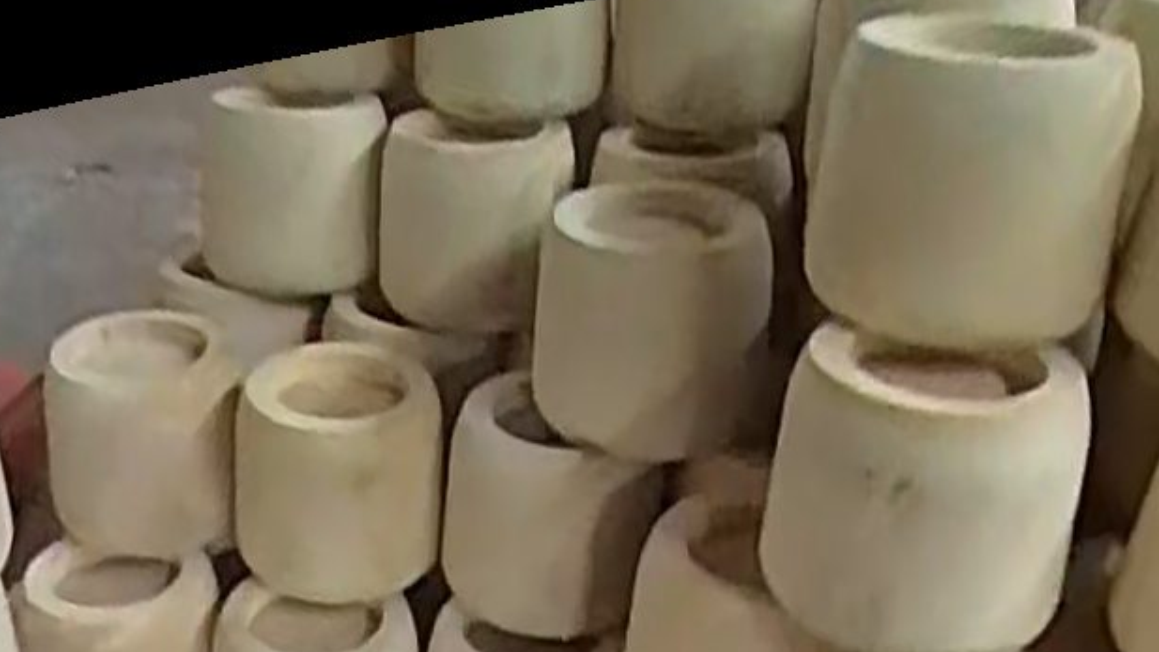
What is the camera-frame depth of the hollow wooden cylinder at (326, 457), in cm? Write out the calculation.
Edges: (338, 341), (338, 605)
Real size across the line of sight ≈ 18.5 cm
Apparent size = 605 - 341 = 264 px
Focal length ≈ 1420 px
Depth = focal length * real size / apparent size = 1420 * 18.5 / 264 = 99.5 cm
